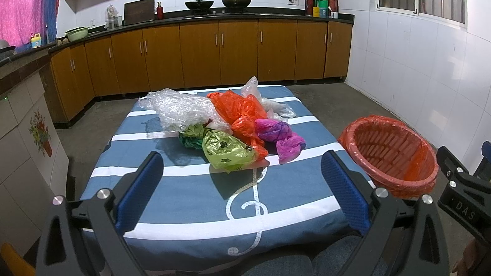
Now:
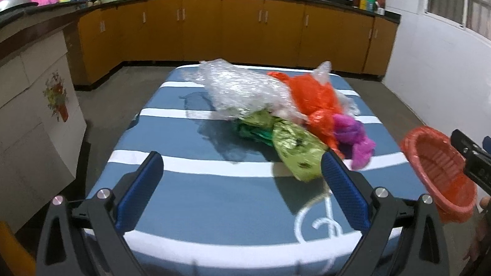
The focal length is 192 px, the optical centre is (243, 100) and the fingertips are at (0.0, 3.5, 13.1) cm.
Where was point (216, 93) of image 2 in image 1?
[161, 115]
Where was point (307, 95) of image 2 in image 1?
[228, 108]
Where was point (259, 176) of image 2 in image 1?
[197, 174]
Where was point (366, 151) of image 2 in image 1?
[291, 145]
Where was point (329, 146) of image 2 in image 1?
[249, 145]
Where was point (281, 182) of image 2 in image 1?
[216, 176]
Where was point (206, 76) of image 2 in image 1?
[153, 103]
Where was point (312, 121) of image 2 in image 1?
[234, 127]
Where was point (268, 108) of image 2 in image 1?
[200, 121]
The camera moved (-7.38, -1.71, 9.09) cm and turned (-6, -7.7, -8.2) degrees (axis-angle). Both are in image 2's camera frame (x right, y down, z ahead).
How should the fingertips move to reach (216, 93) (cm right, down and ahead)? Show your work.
Match in image 1: (161, 115)
Lens distortion: too large to triangulate
Depth by eye ≈ 28.4 cm
Right of the camera = (x - centre x) · depth / focal length = (216 - 243) · 28.4 / 192 = -4.0 cm
Down from the camera = (y - centre y) · depth / focal length = (93 - 100) · 28.4 / 192 = -1.0 cm
Offset = (right, down, depth) - fingertips = (-4.0, -1.0, 28.4) - (0.0, 3.5, 13.1) = (-4.0, -4.5, 15.3) cm
Between the fingers? no
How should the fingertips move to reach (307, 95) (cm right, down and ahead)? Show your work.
Match in image 1: (228, 108)
Lens distortion: small
Without the rotation = (228, 108) rotated by (6, 7.7, 8.2) degrees = (254, 88)
Disparity in x = 254 - 307 = -53 px
Pixels from centre = 254 - 243 = 11 px
Depth = (focal length · move right - pixels from centre · move ahead) / disparity = (192 · (-7.38) - 11 · 9.09) / (-53) = (-1416.96 - 99.99) / (-53) = -1516.95 / (-53) = 28.6 cm
Right of the camera ≈ 10.0 cm
Down from the camera ≈ -0.8 cm
Offset = (right, down, depth) - fingertips = (10.0, -0.8, 28.6) - (0.0, 3.5, 13.1) = (10.0, -4.3, 15.5) cm
Between the fingers? no
